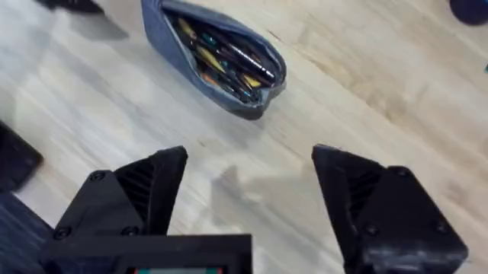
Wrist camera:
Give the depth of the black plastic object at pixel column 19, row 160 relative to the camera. It's roughly 0.42m from the lens.
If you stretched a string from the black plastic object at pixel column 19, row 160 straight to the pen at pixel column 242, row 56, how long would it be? Best guess: 0.37m.
